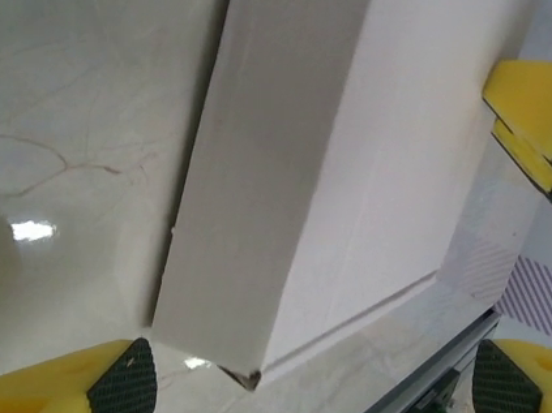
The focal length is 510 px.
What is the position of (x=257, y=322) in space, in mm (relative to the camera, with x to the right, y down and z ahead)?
(-4, 27, 121)

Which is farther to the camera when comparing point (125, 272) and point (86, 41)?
point (125, 272)

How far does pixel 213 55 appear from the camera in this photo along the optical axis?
110mm

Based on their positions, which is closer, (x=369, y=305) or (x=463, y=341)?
(x=369, y=305)

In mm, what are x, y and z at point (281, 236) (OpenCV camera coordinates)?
(1, 7, 115)

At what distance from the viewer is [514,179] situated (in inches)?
16.85

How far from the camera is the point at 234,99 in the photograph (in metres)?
0.11

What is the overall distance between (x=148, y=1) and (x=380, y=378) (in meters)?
0.29

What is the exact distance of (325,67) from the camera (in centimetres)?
10.4

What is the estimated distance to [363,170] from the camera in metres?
0.13

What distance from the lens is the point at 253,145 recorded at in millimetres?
111

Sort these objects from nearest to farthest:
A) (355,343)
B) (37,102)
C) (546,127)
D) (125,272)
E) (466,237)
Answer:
(37,102), (125,272), (546,127), (355,343), (466,237)

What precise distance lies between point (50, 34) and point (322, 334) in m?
0.10

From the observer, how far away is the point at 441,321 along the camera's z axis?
0.41 meters

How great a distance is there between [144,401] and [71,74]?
2.30 inches

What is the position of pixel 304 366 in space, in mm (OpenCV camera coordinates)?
(12, 68, 220)

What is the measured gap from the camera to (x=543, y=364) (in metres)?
0.08

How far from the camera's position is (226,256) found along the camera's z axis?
119 millimetres

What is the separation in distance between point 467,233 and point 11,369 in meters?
0.33

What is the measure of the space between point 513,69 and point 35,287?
165mm

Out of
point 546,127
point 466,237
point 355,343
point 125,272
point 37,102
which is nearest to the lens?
point 37,102

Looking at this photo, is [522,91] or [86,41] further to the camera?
[522,91]

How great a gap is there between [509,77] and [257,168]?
11.6cm
